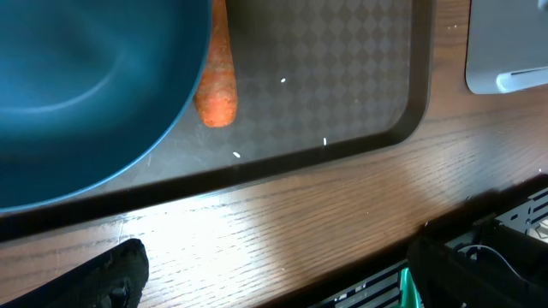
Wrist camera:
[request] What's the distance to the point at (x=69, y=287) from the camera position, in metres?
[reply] 0.063 m
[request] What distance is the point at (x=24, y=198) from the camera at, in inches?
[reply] 5.3 in
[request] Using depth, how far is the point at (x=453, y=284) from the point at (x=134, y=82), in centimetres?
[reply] 19.1 cm
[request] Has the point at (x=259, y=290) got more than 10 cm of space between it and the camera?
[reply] yep
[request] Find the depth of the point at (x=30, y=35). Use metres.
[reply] 0.155 m
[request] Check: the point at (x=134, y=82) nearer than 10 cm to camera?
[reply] nope
